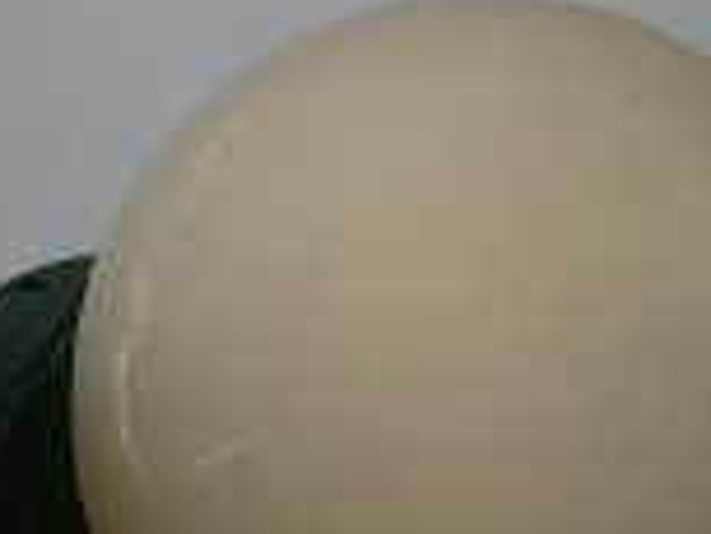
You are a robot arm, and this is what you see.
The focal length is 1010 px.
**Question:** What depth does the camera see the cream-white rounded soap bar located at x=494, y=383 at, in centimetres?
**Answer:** 7.2 cm

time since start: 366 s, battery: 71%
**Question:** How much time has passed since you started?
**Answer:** It has been 366 seconds since I started.

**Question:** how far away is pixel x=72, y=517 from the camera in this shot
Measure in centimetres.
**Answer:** 8.2 cm

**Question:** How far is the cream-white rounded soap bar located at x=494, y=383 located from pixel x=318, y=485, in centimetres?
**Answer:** 1.5 cm

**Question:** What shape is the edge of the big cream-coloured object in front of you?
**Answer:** Its edge is smoothly curved and rounded.

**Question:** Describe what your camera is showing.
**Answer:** A smooth, cream-coloured rounded object fills most of the view, with a dark part at the left edge and a plain greyish background.

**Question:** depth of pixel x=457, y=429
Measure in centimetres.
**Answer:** 7.2 cm

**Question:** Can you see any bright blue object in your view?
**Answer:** No, there isn't one.

